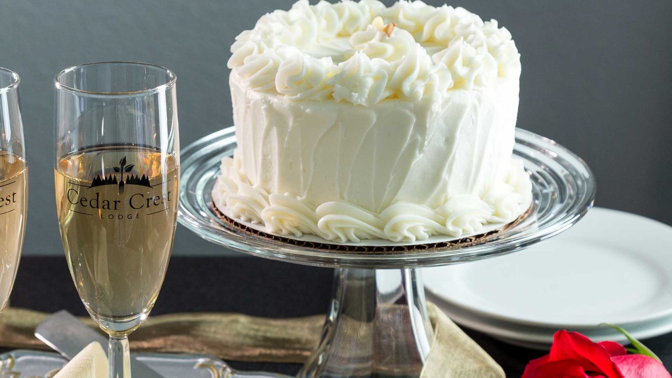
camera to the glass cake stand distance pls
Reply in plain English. Relative to the camera, the glass cake stand sits at a depth of 80.6 centimeters.
